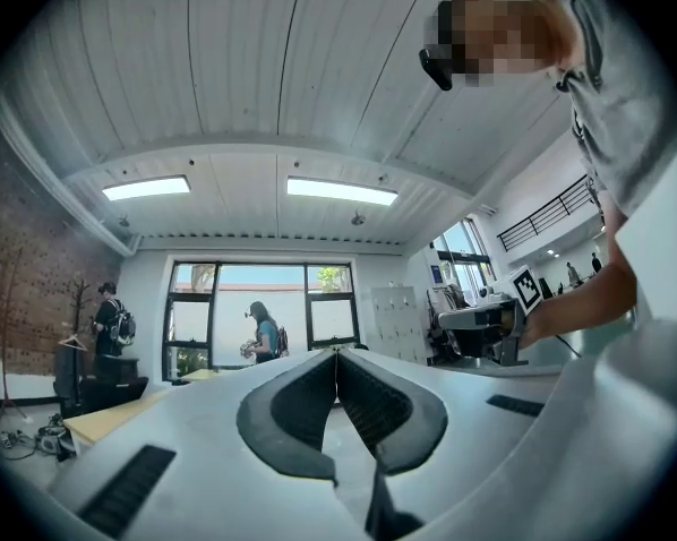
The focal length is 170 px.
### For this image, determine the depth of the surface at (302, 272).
3.34 m or so.

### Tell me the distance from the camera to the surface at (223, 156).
That's 1.35 m.

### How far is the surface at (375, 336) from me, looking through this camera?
About 2.53 m from the camera.

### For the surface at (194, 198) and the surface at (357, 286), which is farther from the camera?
That's the surface at (357, 286).

